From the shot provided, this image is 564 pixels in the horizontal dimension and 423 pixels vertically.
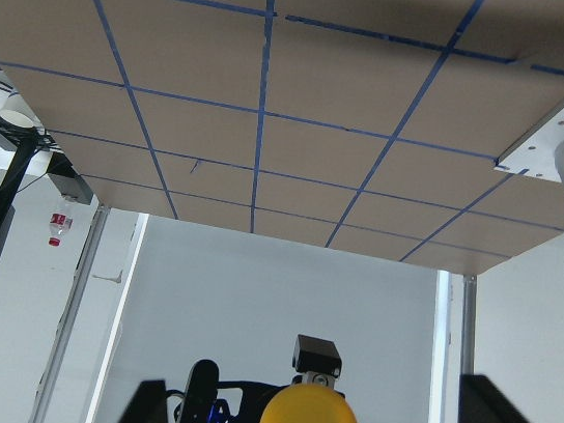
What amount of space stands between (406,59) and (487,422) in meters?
0.627

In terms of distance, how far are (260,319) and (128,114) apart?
1668 mm

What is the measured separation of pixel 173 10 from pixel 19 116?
592 millimetres

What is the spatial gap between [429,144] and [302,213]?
0.494 meters

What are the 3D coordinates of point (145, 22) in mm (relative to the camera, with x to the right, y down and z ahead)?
(-197, -273, 695)

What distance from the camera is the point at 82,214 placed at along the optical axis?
166.0cm

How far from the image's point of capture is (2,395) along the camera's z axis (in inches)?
88.94

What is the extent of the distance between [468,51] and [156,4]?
0.426 meters

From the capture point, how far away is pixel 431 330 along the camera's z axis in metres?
2.449

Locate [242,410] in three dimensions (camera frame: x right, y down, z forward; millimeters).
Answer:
(-31, 156, 376)

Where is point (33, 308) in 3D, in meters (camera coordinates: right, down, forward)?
(-1.246, 0.487, 2.397)

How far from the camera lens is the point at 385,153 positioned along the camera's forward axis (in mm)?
938

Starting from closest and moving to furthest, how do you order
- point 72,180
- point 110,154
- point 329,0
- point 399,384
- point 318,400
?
point 318,400, point 329,0, point 110,154, point 72,180, point 399,384

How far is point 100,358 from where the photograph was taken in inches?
92.69

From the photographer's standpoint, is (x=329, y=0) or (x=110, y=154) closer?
(x=329, y=0)

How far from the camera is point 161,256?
2527 millimetres

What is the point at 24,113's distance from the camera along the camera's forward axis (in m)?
1.049

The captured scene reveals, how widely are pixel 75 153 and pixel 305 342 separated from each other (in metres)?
1.007

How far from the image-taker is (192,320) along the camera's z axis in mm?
2426

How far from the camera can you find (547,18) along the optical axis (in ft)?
1.879

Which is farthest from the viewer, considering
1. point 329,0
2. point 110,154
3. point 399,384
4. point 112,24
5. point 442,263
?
point 399,384

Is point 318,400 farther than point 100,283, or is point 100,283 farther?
point 100,283

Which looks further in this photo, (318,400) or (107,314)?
(107,314)
